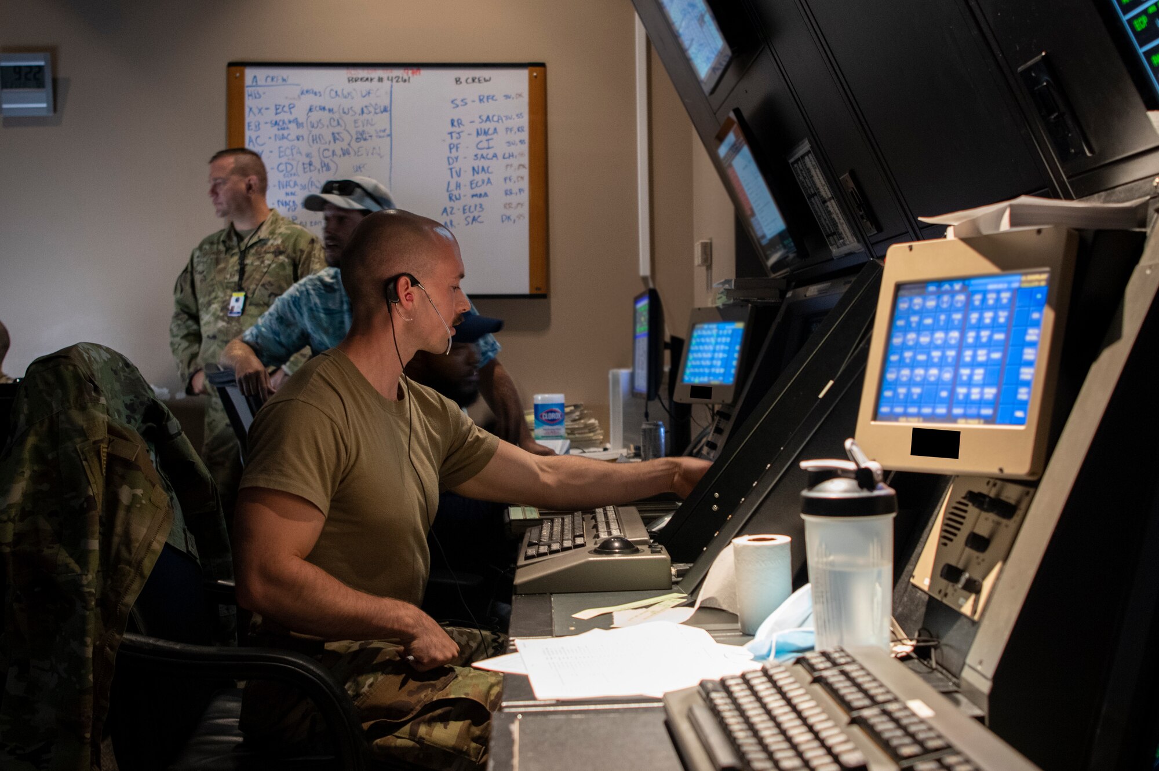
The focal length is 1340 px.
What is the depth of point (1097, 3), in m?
1.623
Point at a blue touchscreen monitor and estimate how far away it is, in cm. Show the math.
Position in the image: (963, 351)
Endpoints: (875, 418), (1049, 281)
Size in the image = sqrt((1049 - 875)**2 + (418 - 281)**2) = 221 px
True size ~ 26.3 cm
Distance from the camera = focal length * true size / size in the image = 1340 * 26.3 / 221 = 159.5 cm
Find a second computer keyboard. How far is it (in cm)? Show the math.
Position in the image: (590, 554)
Endpoints: (519, 555), (666, 552)
Size in the image = sqrt((666 - 519)**2 + (555 - 552)**2) = 147 px
True size ~ 22.7 cm
Distance from the camera = focal length * true size / size in the image = 1340 * 22.7 / 147 = 206.9 cm
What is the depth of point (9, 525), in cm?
174.5
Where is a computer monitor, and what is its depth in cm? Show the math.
Position in the image: (968, 353)
Endpoints: (921, 469), (1014, 233)
Size in the image = sqrt((1014 - 921)**2 + (469 - 233)**2) = 254 px
True size ~ 30.0 cm
Distance from the camera = focal length * true size / size in the image = 1340 * 30.0 / 254 = 158.3 cm
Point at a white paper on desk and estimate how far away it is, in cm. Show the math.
Position in the image: (627, 661)
Endpoints: (527, 668), (750, 654)
Size in the image = sqrt((750 - 527)**2 + (668 - 654)**2) = 223 px
True size ~ 27.0 cm
Distance from the camera = focal length * true size / size in the image = 1340 * 27.0 / 223 = 162.2 cm
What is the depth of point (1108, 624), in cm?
138.0
